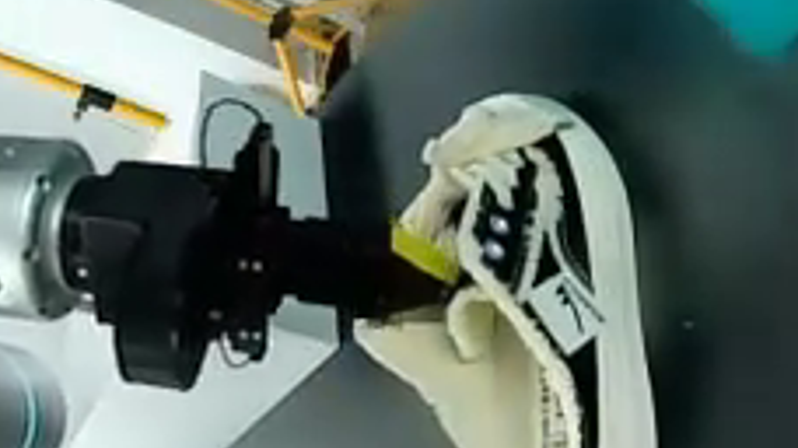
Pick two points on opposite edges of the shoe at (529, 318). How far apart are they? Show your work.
Real span ≈ 14.0 cm
Edge pixels: (358, 338), (637, 306)
Span in the image = √((637 − 358)² + (338 − 306)²) = 281 px
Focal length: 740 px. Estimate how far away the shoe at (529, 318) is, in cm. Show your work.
Depth = focal length × real span / span in the image = 740 × 14.0 / 281 = 36.9 cm
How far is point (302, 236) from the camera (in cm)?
35.3
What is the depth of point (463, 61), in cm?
55.2
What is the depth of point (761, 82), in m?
0.306
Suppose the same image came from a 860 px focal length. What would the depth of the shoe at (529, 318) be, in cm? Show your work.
Depth = focal length × real span / span in the image = 860 × 14.0 / 281 = 42.8 cm
